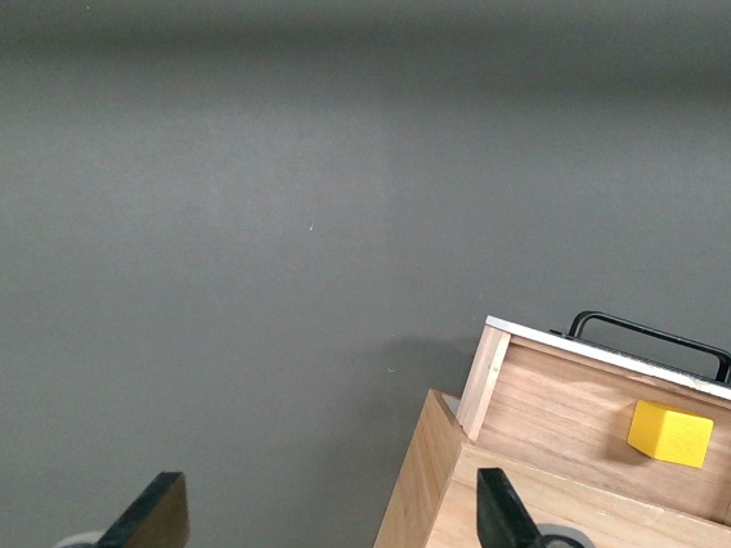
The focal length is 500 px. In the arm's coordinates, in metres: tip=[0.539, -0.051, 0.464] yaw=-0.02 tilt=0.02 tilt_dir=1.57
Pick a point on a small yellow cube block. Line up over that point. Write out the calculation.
Small yellow cube block: at (675, 436)
Going straight down, the gripper lands at: (358, 337)
Gap right in the image ~ 0.301 m
Gap up in the image ~ -0.081 m
Image right, in the arm's axes = (cos(yaw), sin(yaw)) = (cos(-0.02), sin(-0.02)) = (1.000, -0.020)
Image up, in the arm's axes = (-sin(yaw), cos(yaw)) = (0.020, 1.000)
Move = gap right * image right + gap up * image up = 0.301 * (1.000, -0.020) + (-0.081) * (0.020, 1.000) = (0.299, -0.087) m
Goal = tip + move = (0.539, -0.051) + (0.299, -0.087) = (0.838, -0.138) m
Distance to move = sqrt(0.299**2 + (-0.087)**2) = 0.311 m
Lined up to begin with (within 0.02 m)? 0.311 >= 0.02, so no
